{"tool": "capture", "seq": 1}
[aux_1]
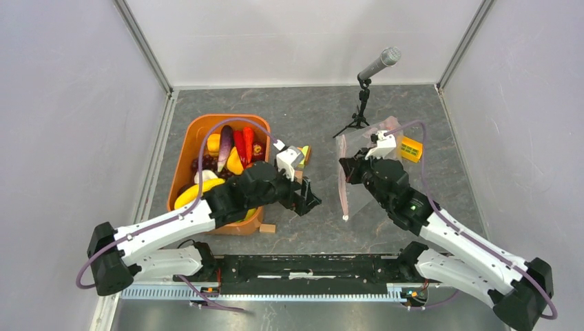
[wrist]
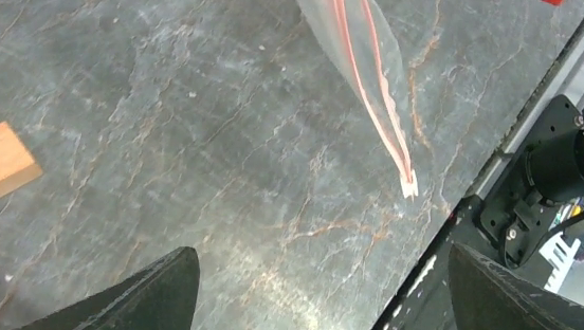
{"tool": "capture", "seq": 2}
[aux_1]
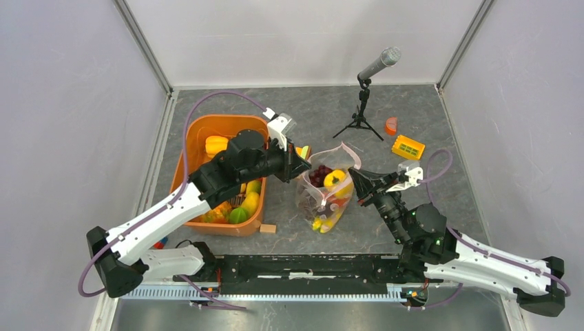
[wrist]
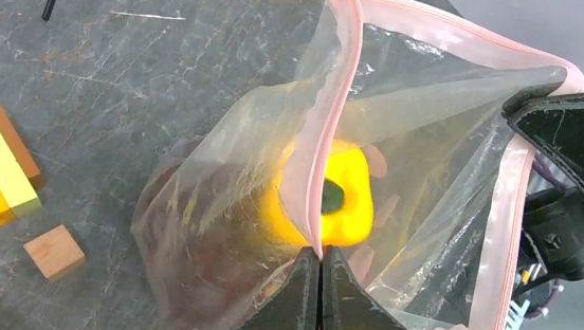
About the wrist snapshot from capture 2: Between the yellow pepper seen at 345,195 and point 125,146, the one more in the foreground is the yellow pepper seen at 345,195.
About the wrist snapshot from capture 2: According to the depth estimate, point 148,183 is 41.3 centimetres from the camera.
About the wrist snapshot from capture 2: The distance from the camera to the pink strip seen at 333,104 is 15.2 centimetres.
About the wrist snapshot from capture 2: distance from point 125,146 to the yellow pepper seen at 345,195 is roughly 26.5 centimetres
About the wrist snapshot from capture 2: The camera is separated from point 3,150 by 35.5 centimetres.
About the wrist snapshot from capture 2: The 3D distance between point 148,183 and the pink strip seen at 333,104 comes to 29.8 centimetres.
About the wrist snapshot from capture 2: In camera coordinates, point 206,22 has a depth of 49.8 centimetres.
